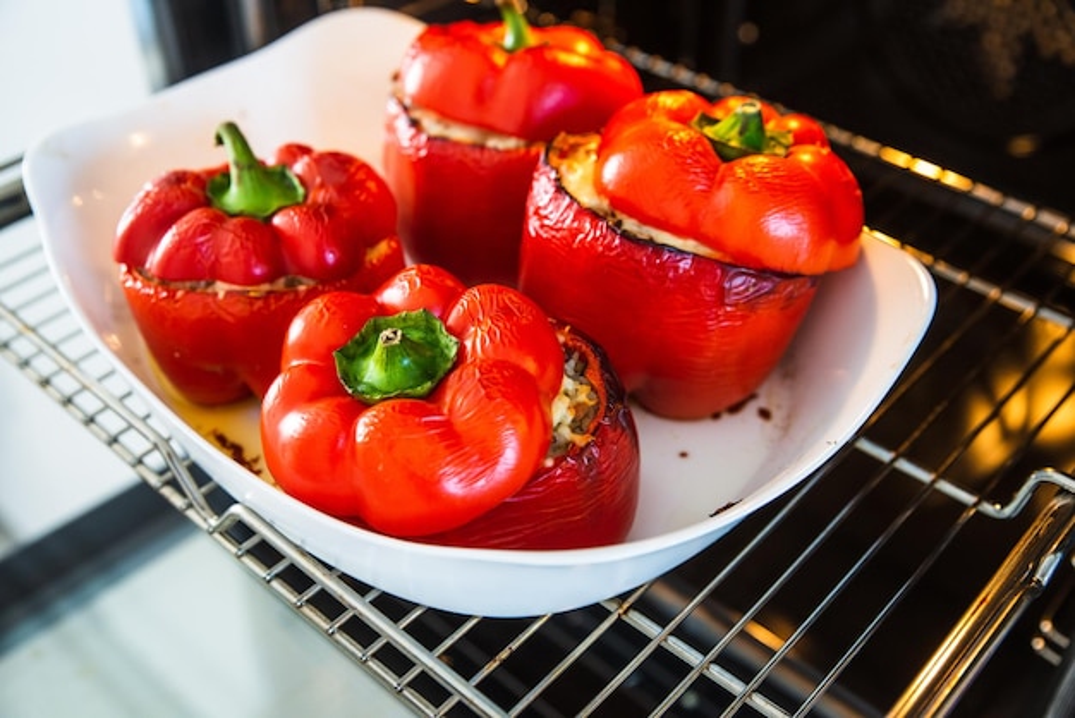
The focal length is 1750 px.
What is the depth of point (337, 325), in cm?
46.6
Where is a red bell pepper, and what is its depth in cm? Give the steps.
Pixel: (450, 419)
Edges: (282, 371), (636, 471)
Apparent span = √((636 - 282)² + (471 - 371)²) = 368 px
True span ≈ 9.5 cm
Distance = focal length × true span / apparent span = 1750 × 9.5 / 368 = 45.2 cm
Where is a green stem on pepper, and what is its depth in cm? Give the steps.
Pixel: (397, 356)
Edges: (337, 375), (455, 339)
Apparent span = √((455 - 337)² + (375 - 339)²) = 123 px
True span ≈ 3.2 cm
Distance = focal length × true span / apparent span = 1750 × 3.2 / 123 = 45.5 cm
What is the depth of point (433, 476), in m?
0.44
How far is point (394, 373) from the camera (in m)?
0.45
